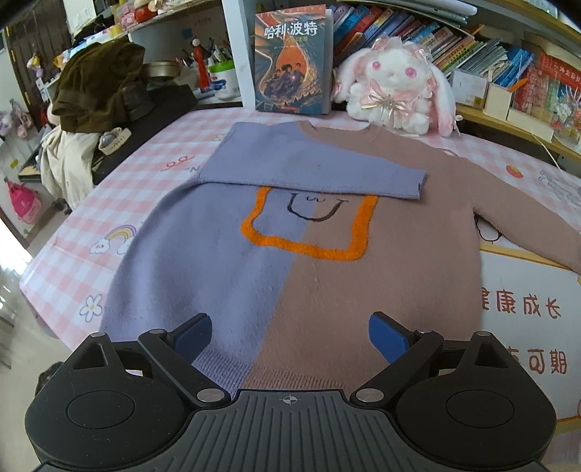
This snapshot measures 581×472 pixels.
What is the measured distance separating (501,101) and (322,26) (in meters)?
0.40

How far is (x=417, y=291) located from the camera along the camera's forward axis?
0.22 meters

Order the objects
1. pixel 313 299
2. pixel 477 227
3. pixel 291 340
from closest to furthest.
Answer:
pixel 291 340 → pixel 313 299 → pixel 477 227

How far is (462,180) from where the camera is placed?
32.1 cm

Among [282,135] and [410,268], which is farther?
[282,135]

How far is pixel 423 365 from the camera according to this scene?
0.07 m

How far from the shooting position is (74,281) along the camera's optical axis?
0.909ft

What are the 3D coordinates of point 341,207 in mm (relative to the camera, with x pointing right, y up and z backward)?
(55, 47, -295)

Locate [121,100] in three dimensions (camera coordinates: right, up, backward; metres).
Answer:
(-0.403, 0.356, -0.475)

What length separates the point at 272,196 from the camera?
0.32 meters

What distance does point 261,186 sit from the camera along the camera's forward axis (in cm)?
33.7

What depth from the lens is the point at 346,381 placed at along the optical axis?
17.8 centimetres

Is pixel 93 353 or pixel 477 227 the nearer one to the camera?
pixel 93 353

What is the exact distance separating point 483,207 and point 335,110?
14.12 inches

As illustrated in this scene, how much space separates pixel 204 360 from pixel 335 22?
64.0 cm

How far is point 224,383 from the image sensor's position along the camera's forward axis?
0.605ft

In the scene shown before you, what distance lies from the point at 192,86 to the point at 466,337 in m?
0.86

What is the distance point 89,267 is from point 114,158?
30.7 centimetres

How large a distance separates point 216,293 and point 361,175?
0.743ft

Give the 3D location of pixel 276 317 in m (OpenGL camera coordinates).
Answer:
(-0.012, -0.055, -0.219)

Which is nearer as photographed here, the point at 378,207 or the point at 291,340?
the point at 291,340

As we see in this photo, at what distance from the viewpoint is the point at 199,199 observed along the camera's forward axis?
33.7 cm

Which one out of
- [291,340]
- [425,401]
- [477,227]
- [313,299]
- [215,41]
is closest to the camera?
[425,401]
